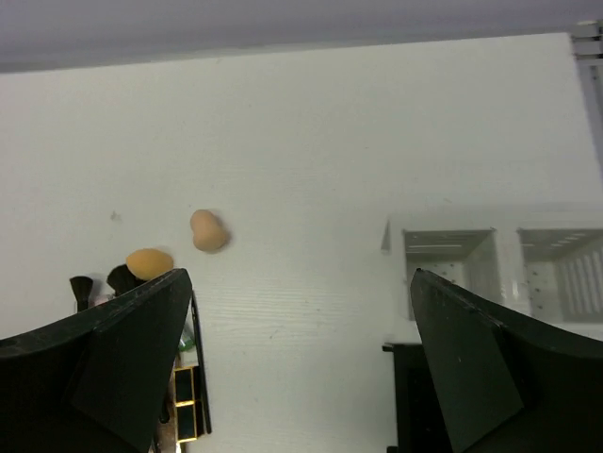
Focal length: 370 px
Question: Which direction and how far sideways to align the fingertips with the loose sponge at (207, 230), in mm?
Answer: 110 millimeters to the left, roughly.

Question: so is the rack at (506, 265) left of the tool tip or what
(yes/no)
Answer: No.

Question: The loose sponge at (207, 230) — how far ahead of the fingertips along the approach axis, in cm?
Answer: 20.6 centimeters more.

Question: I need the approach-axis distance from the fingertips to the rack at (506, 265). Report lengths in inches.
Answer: Estimated 3.4 inches.

